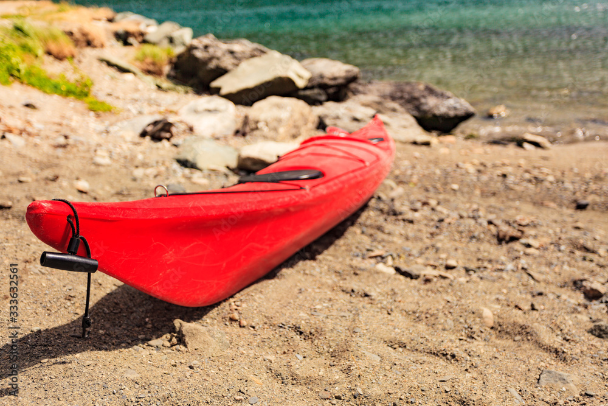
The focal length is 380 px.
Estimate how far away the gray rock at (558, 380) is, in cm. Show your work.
Endpoints: (538, 379), (578, 390)
Real size ≈ 24.3 cm
Size in the image = sqrt((578 - 538)^2 + (390 - 379)^2) = 41 px
Depth = focal length * real size / size in the image = 380 * 24.3 / 41 = 225.2 cm
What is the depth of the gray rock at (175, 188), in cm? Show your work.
Endpoints: (167, 189), (184, 188)
Real size ≈ 18.8 cm
Size in the image = sqrt((184 - 167)^2 + (189 - 188)^2) = 17 px
Depth = focal length * real size / size in the image = 380 * 18.8 / 17 = 420.2 cm
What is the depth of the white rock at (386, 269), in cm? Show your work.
Endpoints: (375, 264), (396, 272)
Real size ≈ 19.2 cm
Size in the image = sqrt((396 - 375)^2 + (272 - 264)^2) = 22 px
Depth = focal length * real size / size in the image = 380 * 19.2 / 22 = 331.6 cm
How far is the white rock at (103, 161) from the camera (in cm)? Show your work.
Endpoints: (93, 159), (111, 161)
Real size ≈ 22.0 cm
Size in the image = sqrt((111 - 93)^2 + (161 - 159)^2) = 18 px
Depth = focal length * real size / size in the image = 380 * 22.0 / 18 = 464.4 cm
